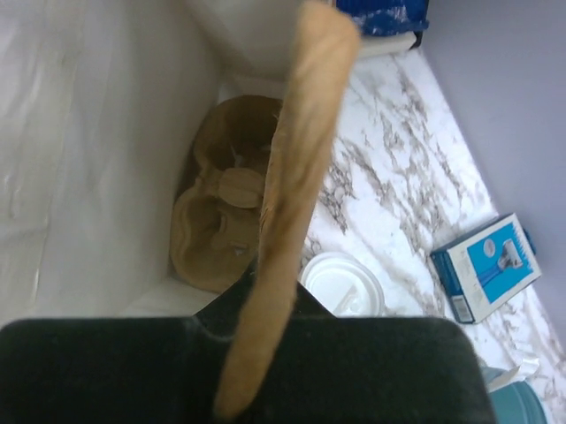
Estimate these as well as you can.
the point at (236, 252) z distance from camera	32.0cm.
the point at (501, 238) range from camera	55.7cm.
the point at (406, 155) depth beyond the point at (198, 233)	24.3cm.
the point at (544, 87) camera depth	50.8cm.
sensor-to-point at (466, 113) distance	61.6cm.
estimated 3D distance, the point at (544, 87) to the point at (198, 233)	54.2cm.
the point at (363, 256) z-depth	47.2cm.
